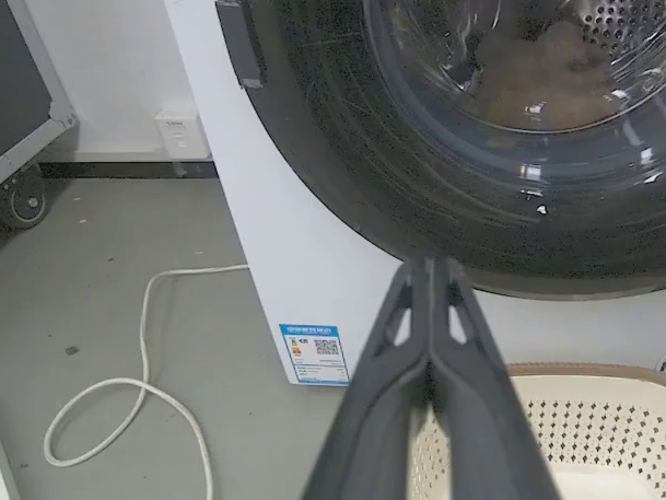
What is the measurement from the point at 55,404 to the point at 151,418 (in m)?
0.155

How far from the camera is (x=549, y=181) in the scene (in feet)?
1.469

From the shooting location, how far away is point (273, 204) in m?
0.530

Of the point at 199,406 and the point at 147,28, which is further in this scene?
the point at 147,28

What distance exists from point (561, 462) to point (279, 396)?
1.219 ft

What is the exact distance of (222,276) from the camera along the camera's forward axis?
97.0cm

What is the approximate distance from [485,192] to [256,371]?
0.466m

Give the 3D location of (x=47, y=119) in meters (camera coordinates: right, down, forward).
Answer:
(-0.567, -0.263, 1.181)

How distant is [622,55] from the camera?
15.53 inches

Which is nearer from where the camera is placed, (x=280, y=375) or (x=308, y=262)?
(x=308, y=262)

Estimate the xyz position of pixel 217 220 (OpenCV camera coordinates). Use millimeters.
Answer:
(-223, -57, 1113)

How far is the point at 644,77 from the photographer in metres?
0.398

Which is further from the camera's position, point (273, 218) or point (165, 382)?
point (165, 382)

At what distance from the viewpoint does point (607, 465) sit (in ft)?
1.791

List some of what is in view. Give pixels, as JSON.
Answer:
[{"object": "door glass", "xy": [594, 24]}]

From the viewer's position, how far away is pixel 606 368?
488mm

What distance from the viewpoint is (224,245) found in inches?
41.05

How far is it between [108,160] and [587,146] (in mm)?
1130
